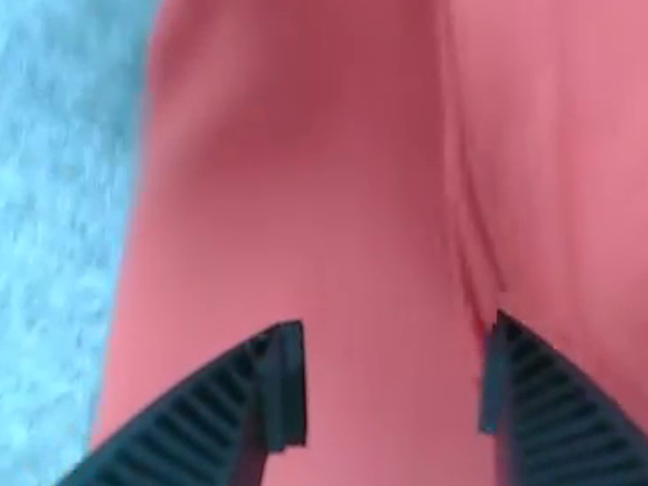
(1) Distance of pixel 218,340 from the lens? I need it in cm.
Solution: roughly 19 cm
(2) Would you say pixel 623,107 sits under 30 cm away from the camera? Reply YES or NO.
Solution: YES
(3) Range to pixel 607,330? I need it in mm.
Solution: roughly 152 mm
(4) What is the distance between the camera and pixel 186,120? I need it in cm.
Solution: roughly 18 cm
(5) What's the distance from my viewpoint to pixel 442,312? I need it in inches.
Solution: roughly 7 in
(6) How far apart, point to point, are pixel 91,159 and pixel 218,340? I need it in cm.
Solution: roughly 5 cm
